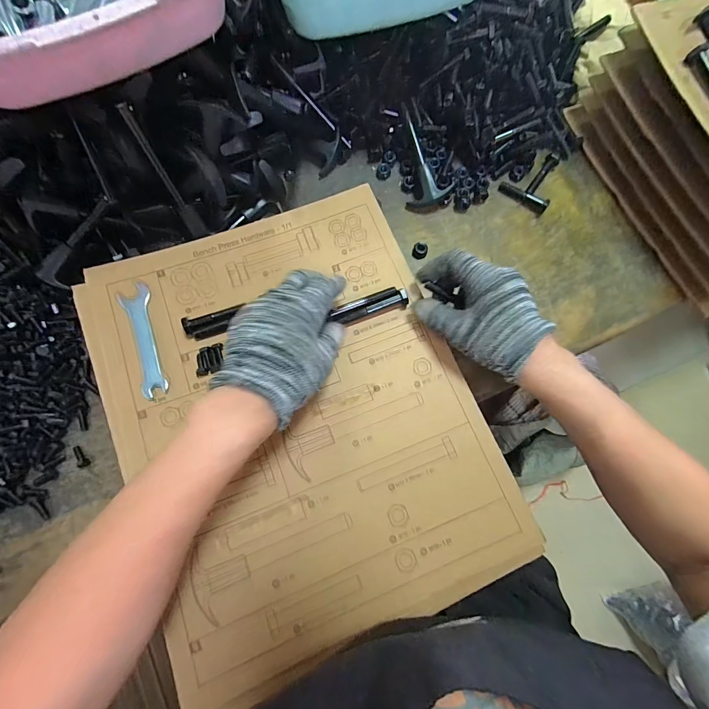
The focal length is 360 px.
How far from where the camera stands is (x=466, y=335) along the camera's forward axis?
11.70 inches

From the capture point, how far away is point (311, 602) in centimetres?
28.1

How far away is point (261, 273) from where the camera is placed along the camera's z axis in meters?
0.36

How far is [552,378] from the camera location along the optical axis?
11.00 inches

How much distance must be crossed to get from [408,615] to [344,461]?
127 mm

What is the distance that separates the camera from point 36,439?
321 mm

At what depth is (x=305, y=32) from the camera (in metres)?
0.35

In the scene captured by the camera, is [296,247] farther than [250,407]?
Yes

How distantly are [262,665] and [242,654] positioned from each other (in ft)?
0.05

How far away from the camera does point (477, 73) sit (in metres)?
0.41

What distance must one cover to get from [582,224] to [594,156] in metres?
0.10

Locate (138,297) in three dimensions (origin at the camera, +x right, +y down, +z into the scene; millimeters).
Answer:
(-209, -55, 345)

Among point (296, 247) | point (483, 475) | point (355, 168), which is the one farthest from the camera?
point (355, 168)

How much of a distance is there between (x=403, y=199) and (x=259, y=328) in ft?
0.89

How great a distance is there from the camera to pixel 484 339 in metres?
0.29

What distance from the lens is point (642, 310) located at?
1.325 ft

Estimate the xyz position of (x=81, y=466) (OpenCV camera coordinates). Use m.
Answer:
(-0.249, 0.103, 0.325)

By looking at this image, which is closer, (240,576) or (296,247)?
(240,576)

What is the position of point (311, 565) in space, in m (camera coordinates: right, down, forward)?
(-0.035, 0.171, 0.288)

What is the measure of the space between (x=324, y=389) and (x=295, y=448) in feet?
0.19

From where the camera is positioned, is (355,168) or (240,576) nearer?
(240,576)

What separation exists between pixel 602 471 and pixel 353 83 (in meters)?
0.48

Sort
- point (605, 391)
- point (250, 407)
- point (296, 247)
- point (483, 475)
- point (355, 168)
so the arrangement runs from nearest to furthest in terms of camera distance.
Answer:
point (250, 407) < point (605, 391) < point (483, 475) < point (296, 247) < point (355, 168)
